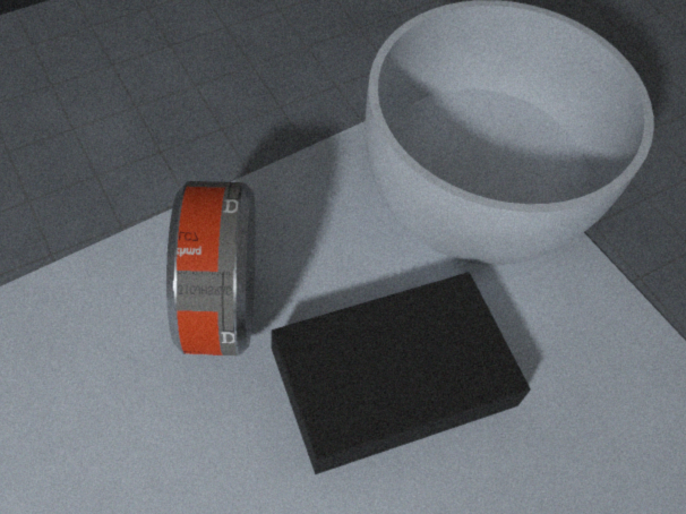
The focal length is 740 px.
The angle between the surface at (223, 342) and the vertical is 6°.
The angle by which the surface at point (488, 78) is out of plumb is 16°.
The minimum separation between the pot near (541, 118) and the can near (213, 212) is 7.1 centimeters.
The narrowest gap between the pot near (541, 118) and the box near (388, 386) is 1.3 centimeters.
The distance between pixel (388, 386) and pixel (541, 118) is 21.9 centimeters.
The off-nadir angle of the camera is 32°.
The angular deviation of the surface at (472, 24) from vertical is 1°.
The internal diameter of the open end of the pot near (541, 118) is 14.2 centimeters.
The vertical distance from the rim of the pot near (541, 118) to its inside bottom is 6.0 centimeters.
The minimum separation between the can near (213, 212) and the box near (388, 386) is 1.1 centimeters.
